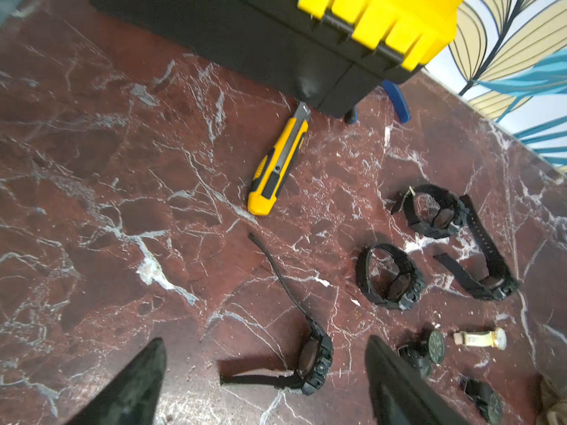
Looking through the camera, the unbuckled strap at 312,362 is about 24.0 cm away.
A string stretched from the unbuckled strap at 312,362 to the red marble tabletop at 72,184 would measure 28.7 cm.
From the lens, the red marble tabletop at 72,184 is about 21.6 cm away.
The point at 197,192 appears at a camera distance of 26.1 cm.
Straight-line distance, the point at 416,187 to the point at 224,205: 28.0 cm.
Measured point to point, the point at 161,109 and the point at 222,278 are 19.2 cm apart.
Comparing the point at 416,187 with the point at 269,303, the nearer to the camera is the point at 269,303.
